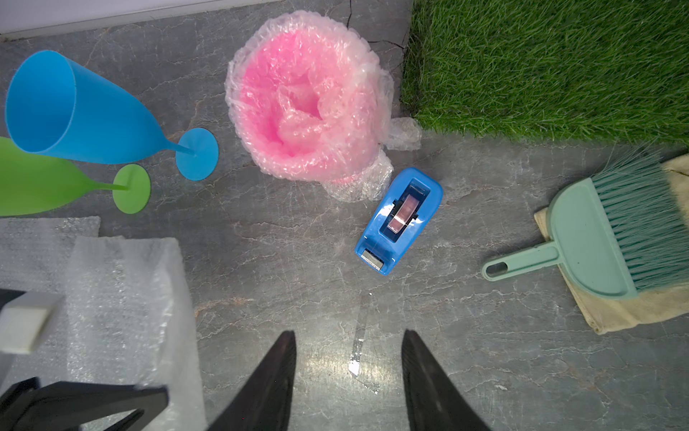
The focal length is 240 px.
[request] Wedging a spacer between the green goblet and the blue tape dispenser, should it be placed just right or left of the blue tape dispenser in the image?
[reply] left
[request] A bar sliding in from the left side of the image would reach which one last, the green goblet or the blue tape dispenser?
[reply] the blue tape dispenser
